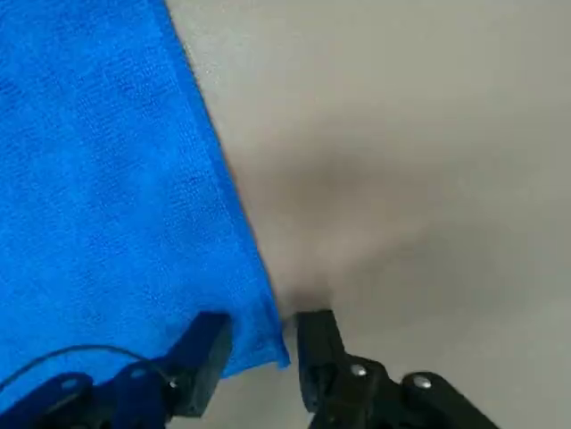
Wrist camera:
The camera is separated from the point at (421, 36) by 0.136 metres.
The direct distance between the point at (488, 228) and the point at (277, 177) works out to 0.099 metres.
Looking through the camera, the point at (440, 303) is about 0.167 metres away.
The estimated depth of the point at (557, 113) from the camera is 0.145 metres.
